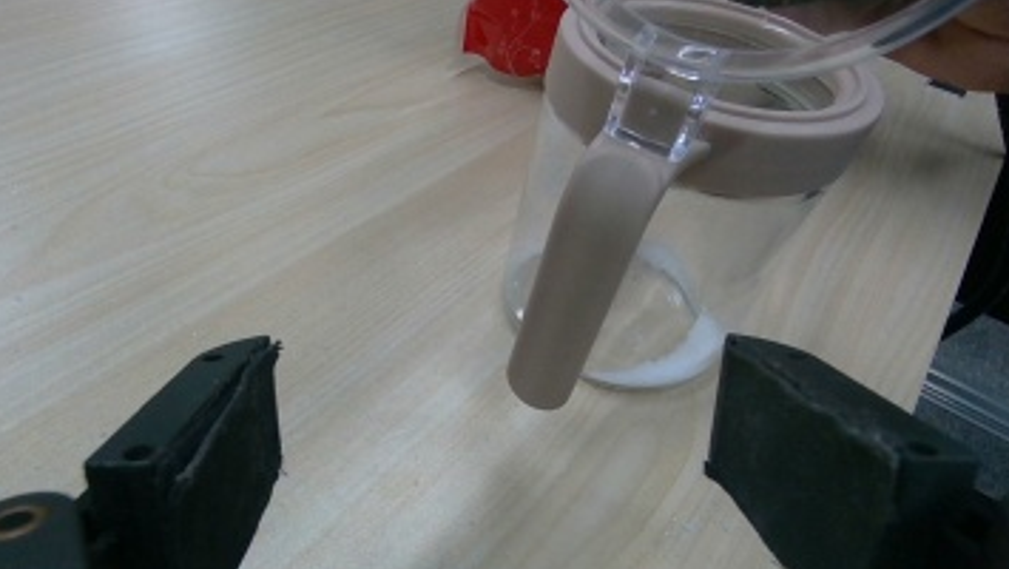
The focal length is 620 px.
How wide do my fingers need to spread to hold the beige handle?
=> ~1.7 centimeters
